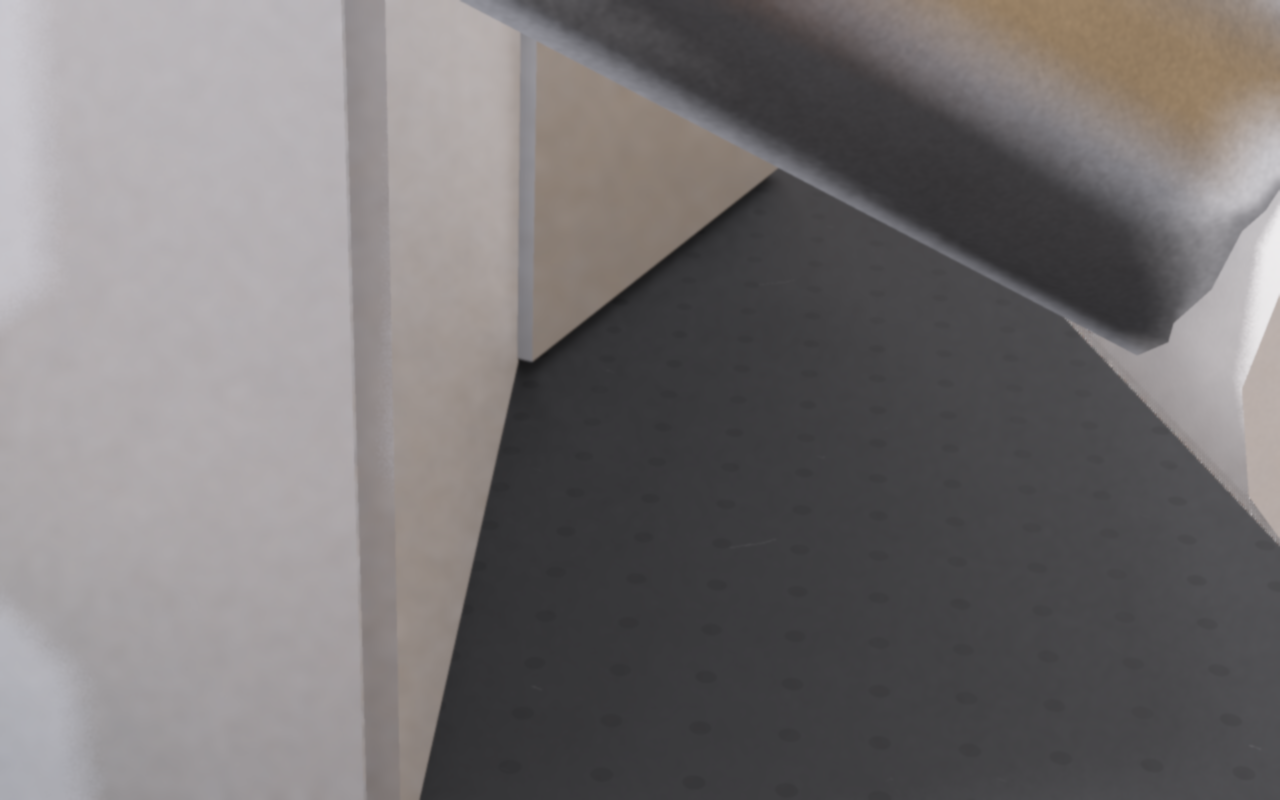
sensor-to-spot at pixel x=733, y=152 distance:
34 inches
the spot at pixel x=339, y=650 depth value:
19 inches
lens-to-spot at pixel x=182, y=395 distance:
18 inches
the spot at pixel x=211, y=375 distance from lens:
18 inches
the spot at pixel x=973, y=541 camera distance:
26 inches
range the spot at pixel x=733, y=152 to the spot at pixel x=182, y=395:
18 inches
the spot at pixel x=222, y=612 camera range:
19 inches
the spot at pixel x=810, y=417 z distance from camera:
29 inches
